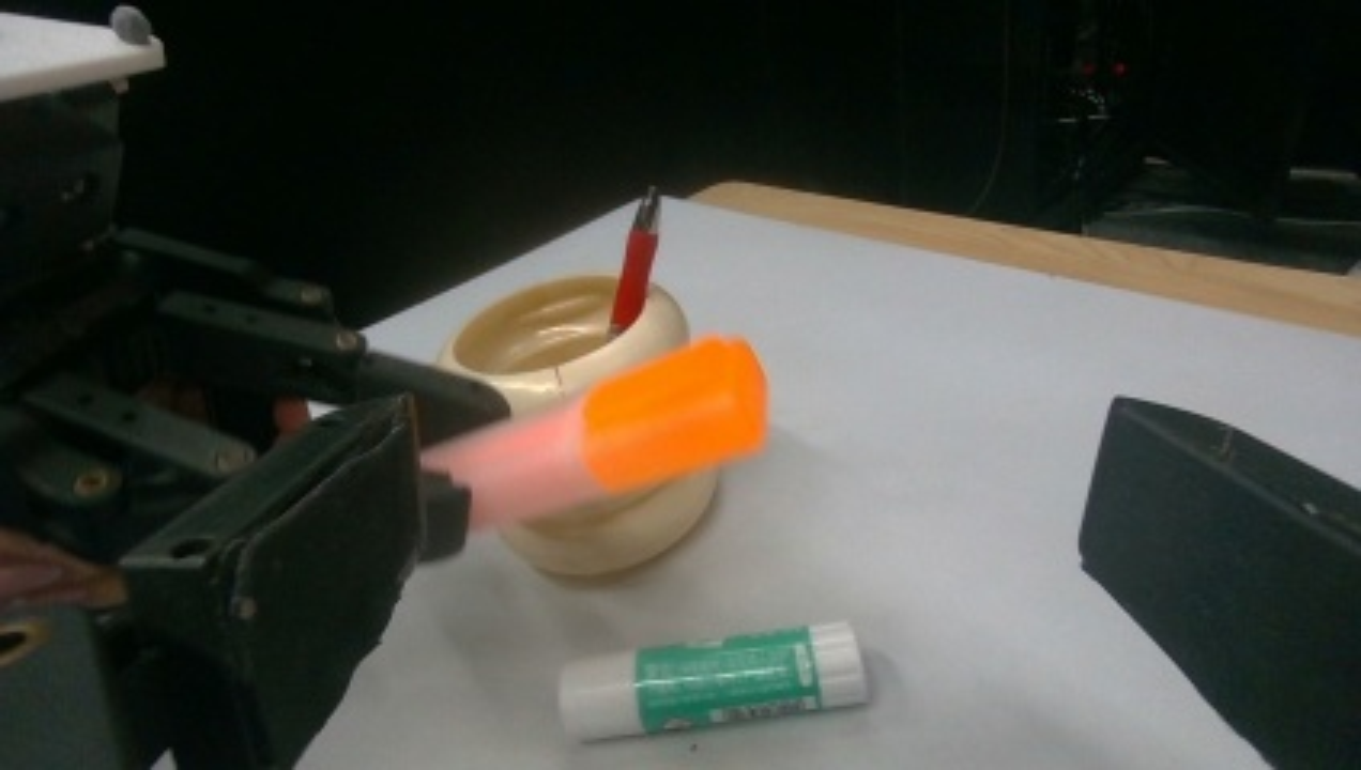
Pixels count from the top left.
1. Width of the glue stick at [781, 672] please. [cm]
2.4 cm, roughly.
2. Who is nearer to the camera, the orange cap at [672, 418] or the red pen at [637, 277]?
The orange cap is nearer the lens.
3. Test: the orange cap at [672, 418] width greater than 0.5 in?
yes
